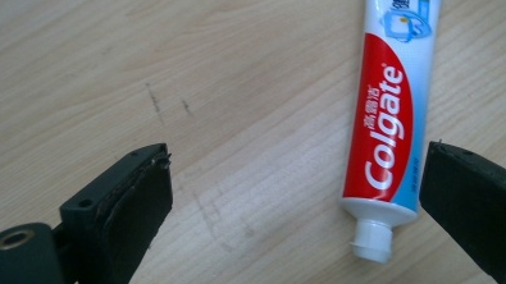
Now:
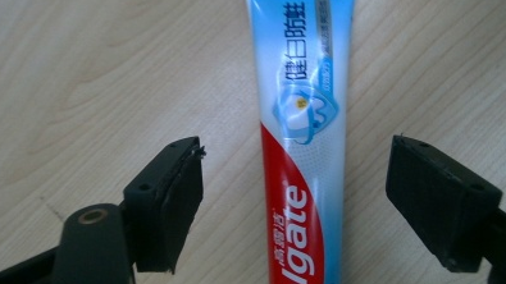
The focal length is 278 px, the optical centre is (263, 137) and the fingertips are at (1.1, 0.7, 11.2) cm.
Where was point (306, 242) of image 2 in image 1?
[399, 110]
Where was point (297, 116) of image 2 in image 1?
[400, 26]
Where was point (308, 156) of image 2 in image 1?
[406, 50]
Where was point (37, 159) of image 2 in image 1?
[160, 55]
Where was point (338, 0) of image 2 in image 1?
out of view
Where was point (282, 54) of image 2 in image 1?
out of view
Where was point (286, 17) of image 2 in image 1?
out of view
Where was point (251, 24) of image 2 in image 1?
out of view
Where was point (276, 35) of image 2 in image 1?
out of view
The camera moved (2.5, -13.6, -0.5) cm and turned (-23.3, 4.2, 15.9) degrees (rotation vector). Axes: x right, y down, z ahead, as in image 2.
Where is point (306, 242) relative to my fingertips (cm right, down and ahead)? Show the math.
In image 1: (399, 110)
Lens distortion: small
With the camera's turn undone = (399, 110) rotated by (23.3, -4.2, -15.9) degrees = (363, -52)
Parallax in y = -52 - 242 = -294 px
Pixels from centre = -52 - 137 = -189 px
Depth = (focal length * move down - pixels from centre * move ahead) / parallax = (278 * (-13.6) - (-189) * (-0.5)) / (-294) = (-3780.8 - 94.5) / (-294) = -3875.3 / (-294) = 13.2 cm
Right of the camera = (x - centre x) * depth / focal length = (306 - 263) * 13.2 / 278 = 2.0 cm
Down from the camera = (y - centre y) * depth / focal length = (242 - 137) * 13.2 / 278 = 5.0 cm
Offset = (right, down, depth) - fingertips = (2.0, 5.0, 13.2) - (1.1, 0.7, 11.2) = (0.9, 4.3, 2.0) cm
If I closed now, would that point be between the fingertips? no
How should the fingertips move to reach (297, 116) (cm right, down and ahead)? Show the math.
In image 1: (400, 26)
Lens distortion: small
With the camera's turn undone = (400, 26) rotated by (23.3, -4.2, -15.9) degrees = (353, -180)
Parallax in y = -180 - 116 = -296 px
Pixels from centre = -180 - 137 = -317 px
Depth = (focal length * move down - pixels from centre * move ahead) / parallax = (278 * (-13.6) - (-317) * (-0.5)) / (-296) = (-3780.8 - 158.5) / (-296) = -3939.3 / (-296) = 13.3 cm
Right of the camera = (x - centre x) * depth / focal length = (297 - 263) * 13.3 / 278 = 1.6 cm
Down from the camera = (y - centre y) * depth / focal length = (116 - 137) * 13.3 / 278 = -1.0 cm
Offset = (right, down, depth) - fingertips = (1.6, -1.0, 13.3) - (1.1, 0.7, 11.2) = (0.5, -1.7, 2.1) cm
If I closed now, would that point be between the fingertips? no
